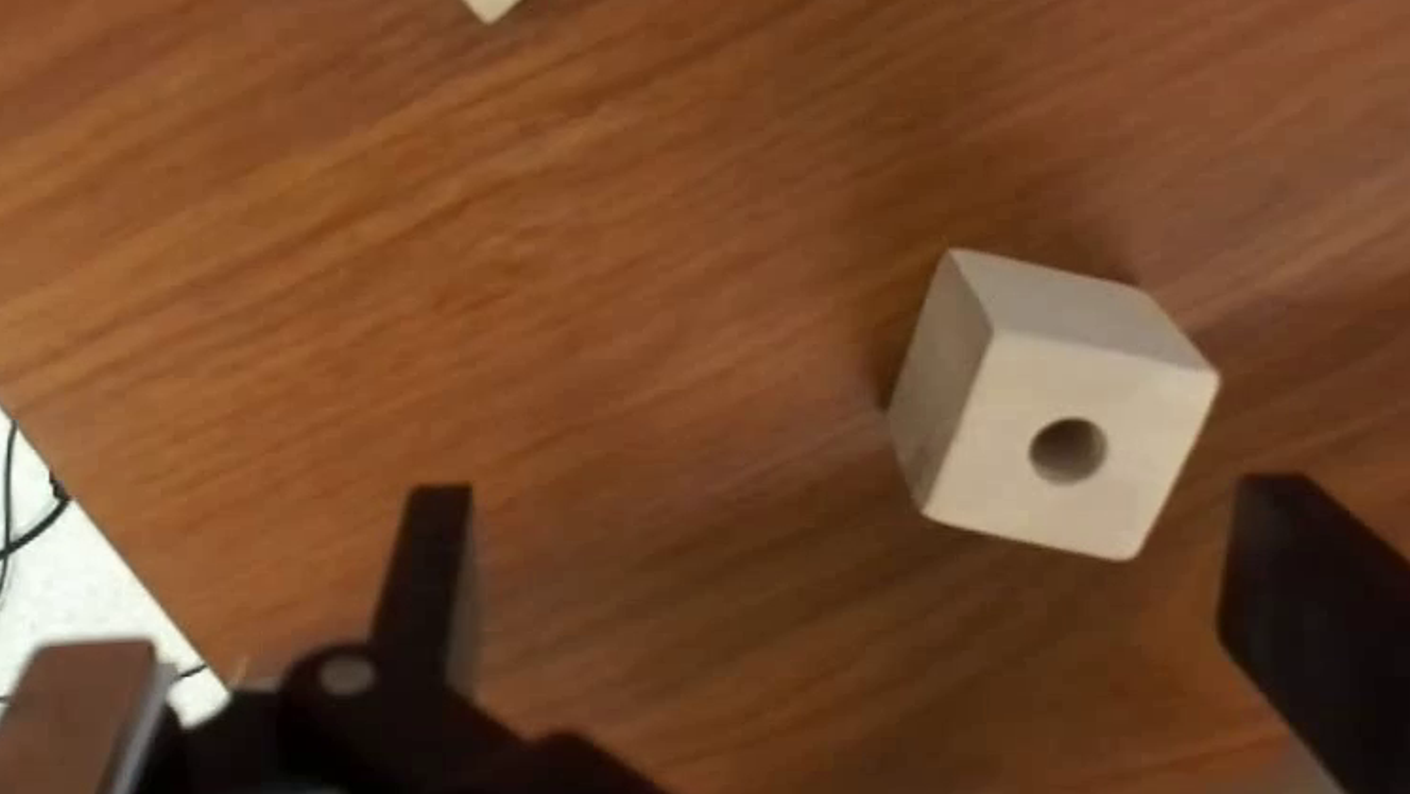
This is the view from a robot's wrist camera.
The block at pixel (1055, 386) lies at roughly 176 mm from the camera.
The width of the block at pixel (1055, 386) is 41 mm.
